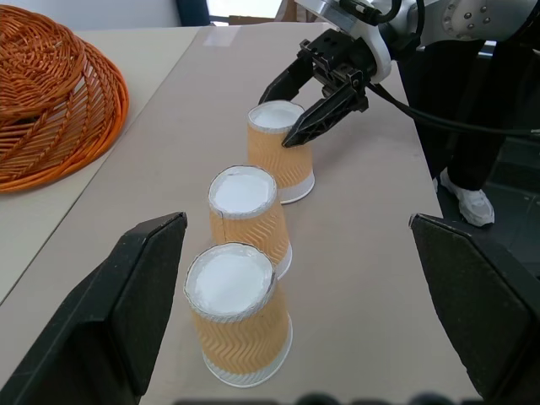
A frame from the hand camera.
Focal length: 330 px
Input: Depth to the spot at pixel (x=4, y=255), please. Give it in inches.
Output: 12.5
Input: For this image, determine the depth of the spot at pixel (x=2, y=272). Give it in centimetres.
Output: 30.4
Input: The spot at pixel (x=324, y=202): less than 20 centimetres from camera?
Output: no
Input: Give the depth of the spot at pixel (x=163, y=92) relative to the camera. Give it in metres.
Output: 0.519
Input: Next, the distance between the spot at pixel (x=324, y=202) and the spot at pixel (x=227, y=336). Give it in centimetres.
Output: 18.6
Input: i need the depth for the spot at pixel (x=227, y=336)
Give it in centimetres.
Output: 18.0
